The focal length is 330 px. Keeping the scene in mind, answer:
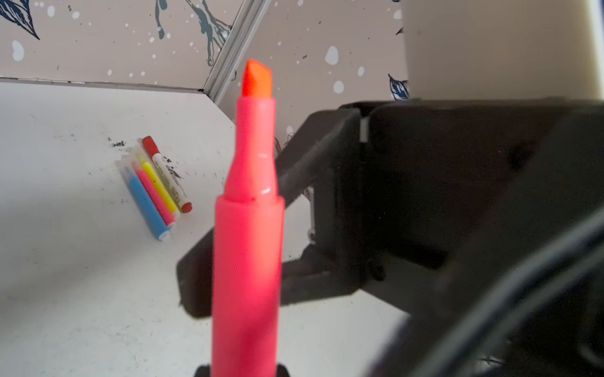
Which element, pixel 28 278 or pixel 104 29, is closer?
pixel 28 278

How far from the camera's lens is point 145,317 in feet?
1.01

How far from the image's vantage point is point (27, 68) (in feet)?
1.49

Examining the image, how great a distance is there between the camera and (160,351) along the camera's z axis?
0.970 feet

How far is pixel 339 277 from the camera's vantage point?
0.429 feet

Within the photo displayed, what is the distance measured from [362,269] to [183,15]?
672 mm

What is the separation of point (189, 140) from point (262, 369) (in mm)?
571

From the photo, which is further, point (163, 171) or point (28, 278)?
point (163, 171)

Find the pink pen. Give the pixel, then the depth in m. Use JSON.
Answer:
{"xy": [246, 285], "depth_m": 0.065}

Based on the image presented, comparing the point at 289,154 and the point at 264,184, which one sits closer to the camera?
the point at 264,184

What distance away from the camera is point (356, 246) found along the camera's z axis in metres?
0.14

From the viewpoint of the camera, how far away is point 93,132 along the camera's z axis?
44.3 cm

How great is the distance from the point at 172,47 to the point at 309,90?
30.6cm

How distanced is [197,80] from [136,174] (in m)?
0.43

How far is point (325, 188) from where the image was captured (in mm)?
124

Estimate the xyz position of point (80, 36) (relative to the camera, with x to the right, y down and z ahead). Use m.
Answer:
(-0.369, -0.240, 0.496)

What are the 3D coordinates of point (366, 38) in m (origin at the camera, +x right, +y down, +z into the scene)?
(0.116, -0.269, 0.675)

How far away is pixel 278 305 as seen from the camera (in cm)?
7.2
